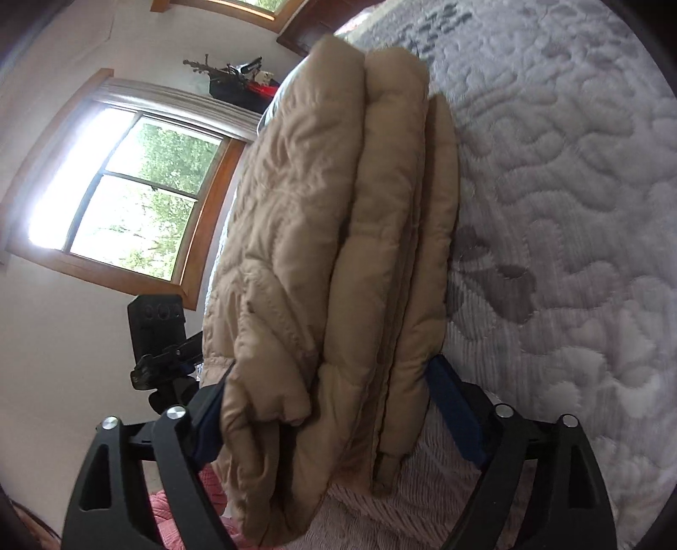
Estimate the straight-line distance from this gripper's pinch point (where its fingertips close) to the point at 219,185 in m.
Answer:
2.121

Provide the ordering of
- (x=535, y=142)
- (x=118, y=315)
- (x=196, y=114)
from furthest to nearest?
(x=196, y=114) → (x=118, y=315) → (x=535, y=142)

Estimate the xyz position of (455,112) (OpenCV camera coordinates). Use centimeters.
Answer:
(7.2, -10.6, 11.8)

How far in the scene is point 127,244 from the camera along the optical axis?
4.663 ft

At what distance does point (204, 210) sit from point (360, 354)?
2.039 metres

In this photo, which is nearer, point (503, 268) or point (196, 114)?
point (503, 268)

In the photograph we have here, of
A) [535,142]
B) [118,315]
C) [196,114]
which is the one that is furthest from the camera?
[196,114]

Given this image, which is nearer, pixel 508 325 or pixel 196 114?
pixel 508 325

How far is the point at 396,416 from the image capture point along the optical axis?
10.4 centimetres

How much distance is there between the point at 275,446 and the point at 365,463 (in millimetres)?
47

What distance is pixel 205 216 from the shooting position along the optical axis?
173.3 cm

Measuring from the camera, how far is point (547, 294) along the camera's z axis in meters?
0.070

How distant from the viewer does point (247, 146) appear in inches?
78.04

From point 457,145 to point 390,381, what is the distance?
0.127 m

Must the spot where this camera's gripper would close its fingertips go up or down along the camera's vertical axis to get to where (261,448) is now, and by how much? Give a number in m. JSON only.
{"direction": "down", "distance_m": 0.024}

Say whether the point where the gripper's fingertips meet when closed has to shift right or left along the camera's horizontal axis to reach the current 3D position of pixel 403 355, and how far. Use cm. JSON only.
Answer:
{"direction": "right", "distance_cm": 2.7}

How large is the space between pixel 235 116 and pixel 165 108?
2.173 feet

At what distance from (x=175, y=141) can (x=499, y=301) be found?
2596 mm

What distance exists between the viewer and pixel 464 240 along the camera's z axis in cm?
10.9

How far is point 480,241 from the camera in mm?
101

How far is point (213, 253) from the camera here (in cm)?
173.9

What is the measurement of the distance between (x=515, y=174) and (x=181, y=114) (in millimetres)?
2452

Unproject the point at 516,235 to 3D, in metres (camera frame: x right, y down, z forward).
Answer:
(0.072, -0.021, 0.085)

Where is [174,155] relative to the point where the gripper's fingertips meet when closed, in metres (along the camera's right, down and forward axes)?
(-1.408, -1.186, 1.583)

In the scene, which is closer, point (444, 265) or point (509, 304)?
point (509, 304)

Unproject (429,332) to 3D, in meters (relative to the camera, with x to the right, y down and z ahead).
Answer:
(0.040, 0.019, 0.106)

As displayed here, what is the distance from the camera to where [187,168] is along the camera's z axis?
1777mm
